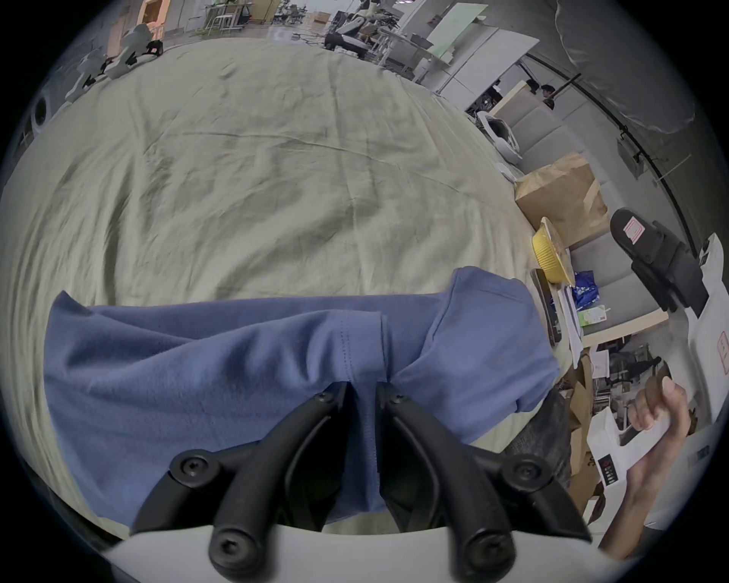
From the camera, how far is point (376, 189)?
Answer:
8.1 in.
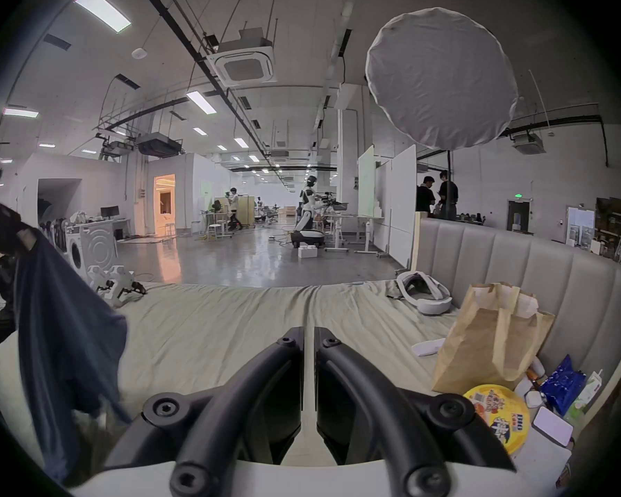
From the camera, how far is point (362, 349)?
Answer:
20.0 in.
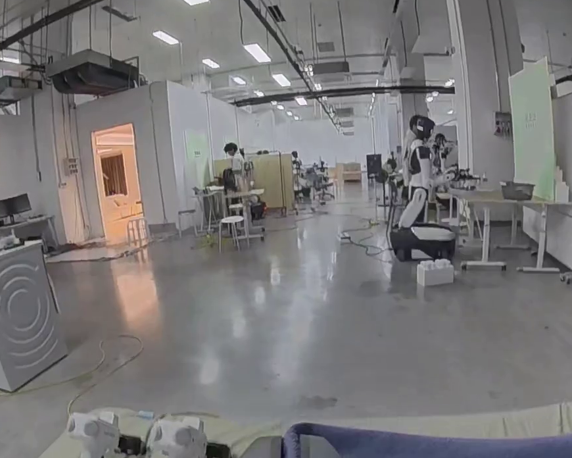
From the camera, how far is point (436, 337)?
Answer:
90.5 in.
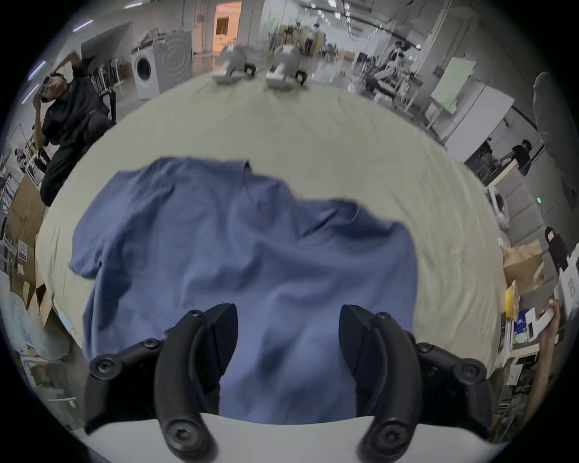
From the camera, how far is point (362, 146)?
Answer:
14.6 in.
